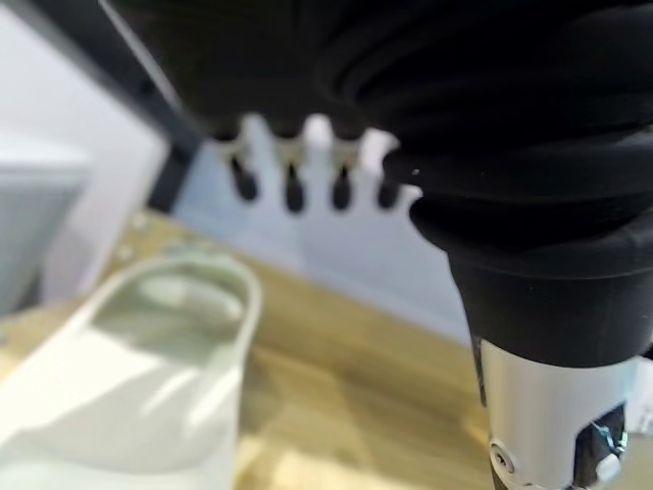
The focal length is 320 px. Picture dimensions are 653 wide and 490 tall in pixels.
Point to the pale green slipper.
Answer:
[132, 378]

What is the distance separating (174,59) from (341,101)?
0.041 m

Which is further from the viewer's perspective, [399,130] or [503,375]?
[503,375]

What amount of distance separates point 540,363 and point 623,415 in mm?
37

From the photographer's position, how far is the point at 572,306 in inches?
3.02

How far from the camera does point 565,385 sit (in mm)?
90

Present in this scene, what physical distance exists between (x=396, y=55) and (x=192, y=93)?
5.9 centimetres

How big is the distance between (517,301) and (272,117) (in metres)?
0.086

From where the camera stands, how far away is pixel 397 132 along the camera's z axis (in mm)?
70

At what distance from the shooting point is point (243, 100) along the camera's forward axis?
90mm

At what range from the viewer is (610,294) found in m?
0.073

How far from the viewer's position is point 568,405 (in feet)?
0.305

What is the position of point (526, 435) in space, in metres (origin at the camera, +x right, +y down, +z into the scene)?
(0.063, 0.056, 0.104)

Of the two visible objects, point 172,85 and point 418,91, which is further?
point 172,85

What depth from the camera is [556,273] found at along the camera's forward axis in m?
0.066

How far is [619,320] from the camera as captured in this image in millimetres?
77

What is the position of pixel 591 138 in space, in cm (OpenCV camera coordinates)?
(4.3, -2.1, 5.3)
